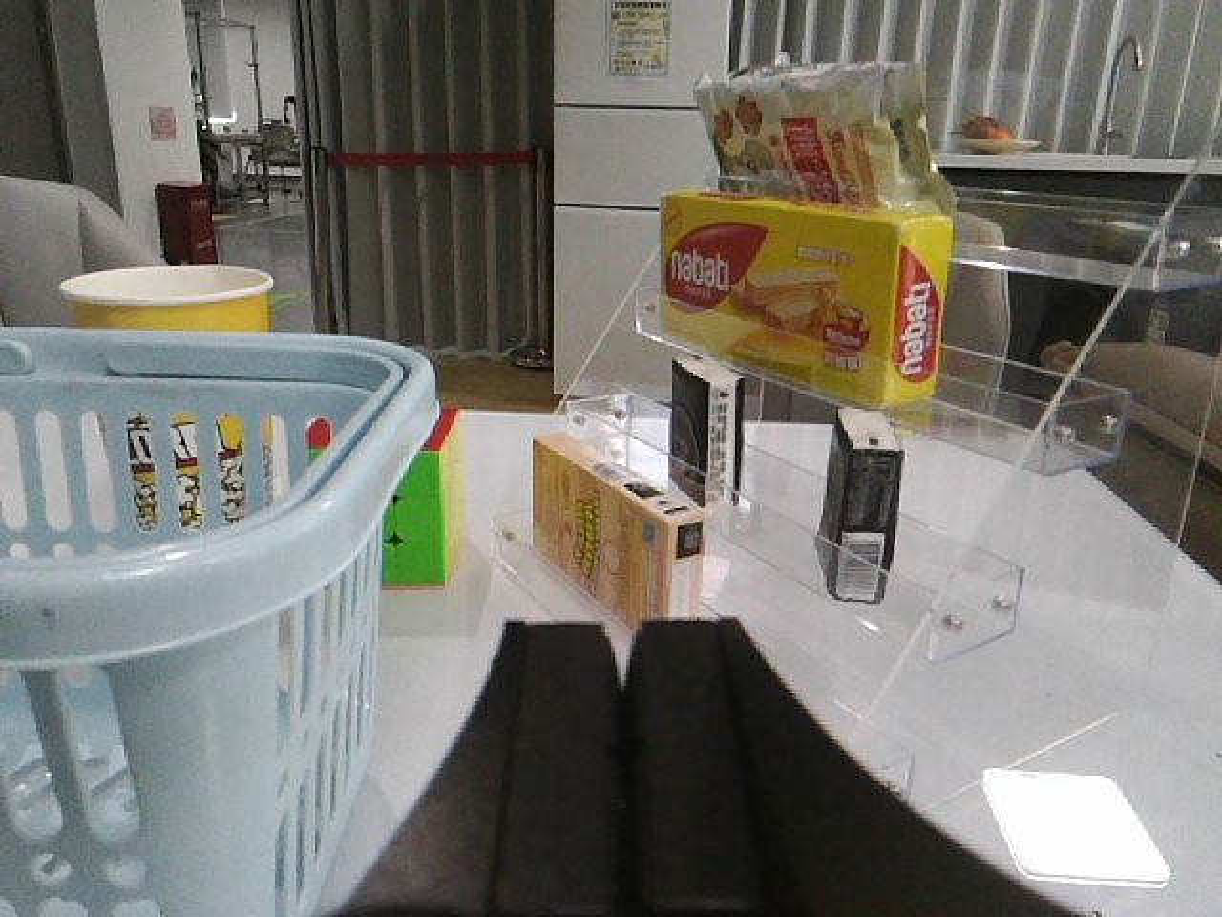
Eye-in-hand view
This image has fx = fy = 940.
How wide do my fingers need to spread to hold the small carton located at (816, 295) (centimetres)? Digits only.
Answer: 9.3
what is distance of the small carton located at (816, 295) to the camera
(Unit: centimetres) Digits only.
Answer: 48.4
